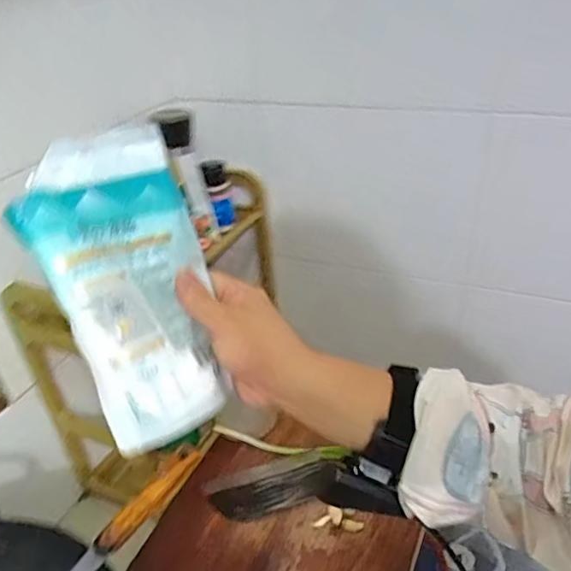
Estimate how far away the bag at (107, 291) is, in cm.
35.5
